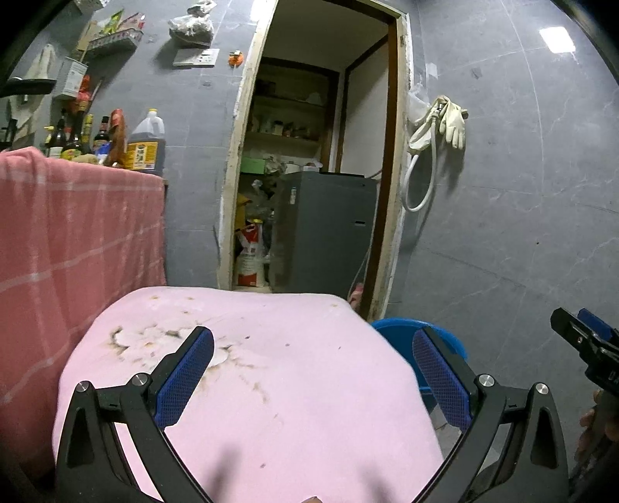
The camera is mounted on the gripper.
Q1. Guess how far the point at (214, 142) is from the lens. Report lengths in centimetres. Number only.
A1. 70

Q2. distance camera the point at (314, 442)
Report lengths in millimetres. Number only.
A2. 161

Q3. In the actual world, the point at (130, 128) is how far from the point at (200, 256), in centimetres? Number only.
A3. 57

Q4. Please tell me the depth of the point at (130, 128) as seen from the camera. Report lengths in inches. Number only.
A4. 22

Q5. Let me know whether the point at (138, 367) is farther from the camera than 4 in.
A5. yes

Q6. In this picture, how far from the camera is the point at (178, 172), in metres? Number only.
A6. 0.69

